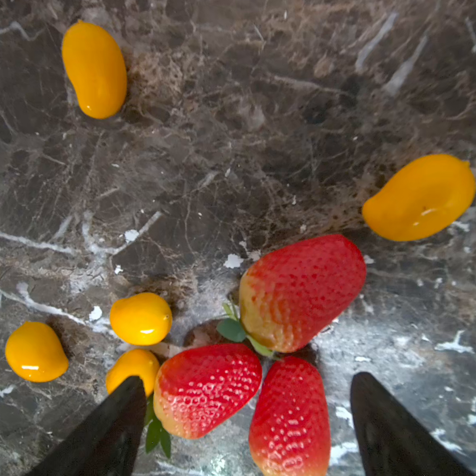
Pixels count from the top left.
Taking the top-left corner as the origin, which would have the maximum y pixel coordinate, the red plastic strawberry located at (208,380) or the oval yellow fruit located at (92,56)?
A. the red plastic strawberry B. the oval yellow fruit
Answer:
A
Shove the oval yellow fruit located at (92,56) toward the green leaf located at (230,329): does it go left or right in this picture?
A. right B. left
Answer:
A
If the red plastic strawberry located at (208,380) were in the middle of the frame, which direction, left or right, would the camera turn to put the oval yellow fruit located at (92,56) there instead?
A. right B. left
Answer:
B
